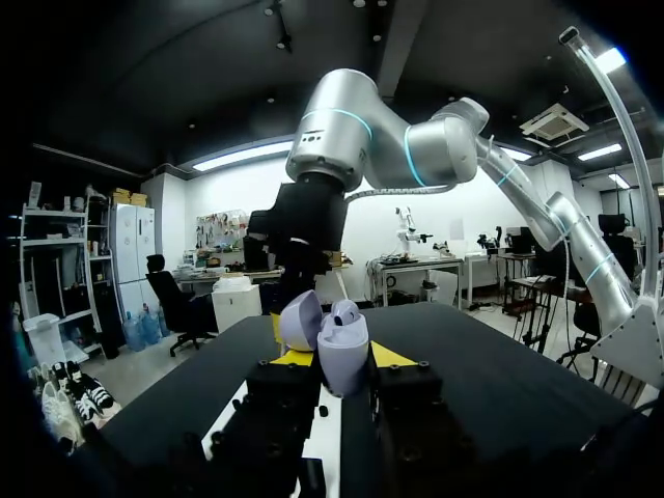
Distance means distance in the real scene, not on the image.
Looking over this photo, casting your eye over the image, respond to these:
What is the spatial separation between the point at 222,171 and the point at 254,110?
4.023 ft

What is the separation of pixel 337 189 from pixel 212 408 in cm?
34.4

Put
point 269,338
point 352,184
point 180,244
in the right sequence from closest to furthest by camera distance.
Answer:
point 352,184, point 269,338, point 180,244

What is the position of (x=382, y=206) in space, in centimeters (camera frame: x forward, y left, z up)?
(312.3, -51.5, 79.8)

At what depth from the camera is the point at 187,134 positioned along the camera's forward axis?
251.8 cm

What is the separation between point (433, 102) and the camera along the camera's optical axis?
8.325ft

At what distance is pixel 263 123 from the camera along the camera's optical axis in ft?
8.899

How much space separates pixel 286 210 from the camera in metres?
0.219

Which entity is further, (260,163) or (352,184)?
(260,163)

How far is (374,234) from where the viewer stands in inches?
123.23

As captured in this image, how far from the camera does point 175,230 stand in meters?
2.870

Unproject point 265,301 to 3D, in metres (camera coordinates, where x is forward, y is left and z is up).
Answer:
(2.673, 1.064, -0.519)

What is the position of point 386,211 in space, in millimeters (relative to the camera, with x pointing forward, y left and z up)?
(3123, -575, 737)

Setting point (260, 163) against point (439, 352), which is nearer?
point (439, 352)

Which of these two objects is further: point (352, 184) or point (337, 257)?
point (337, 257)

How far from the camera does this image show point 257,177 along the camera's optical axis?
10.251 ft

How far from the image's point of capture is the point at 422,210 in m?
3.118

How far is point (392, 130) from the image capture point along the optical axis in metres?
0.250

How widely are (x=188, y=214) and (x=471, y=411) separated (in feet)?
14.230

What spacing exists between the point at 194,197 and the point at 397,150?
4.144 meters

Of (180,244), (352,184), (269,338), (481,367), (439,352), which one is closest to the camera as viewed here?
(352,184)

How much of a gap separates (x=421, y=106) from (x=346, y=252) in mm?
2586

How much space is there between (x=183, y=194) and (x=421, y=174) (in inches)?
169.84
